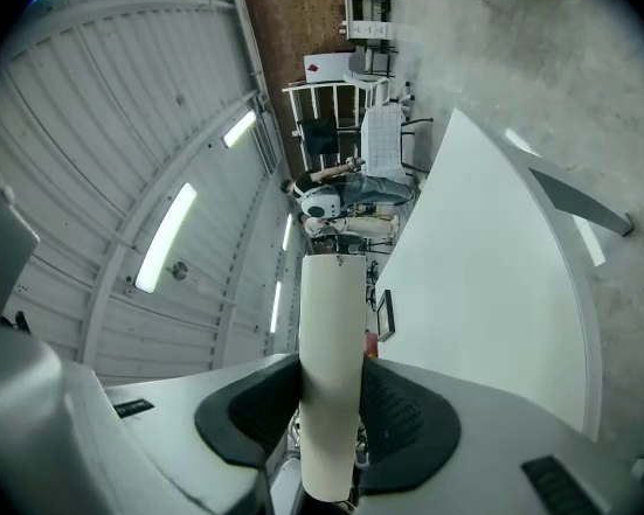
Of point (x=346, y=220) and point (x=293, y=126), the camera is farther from point (x=293, y=126).
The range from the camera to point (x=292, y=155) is 4.1 meters.
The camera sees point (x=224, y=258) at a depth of 2.7 meters.
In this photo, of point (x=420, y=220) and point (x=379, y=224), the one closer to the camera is point (x=420, y=220).
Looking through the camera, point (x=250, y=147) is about 3.3 meters away.
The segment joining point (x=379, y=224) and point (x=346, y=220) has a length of 0.5 meters.
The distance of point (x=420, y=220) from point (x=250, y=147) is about 4.1 meters.
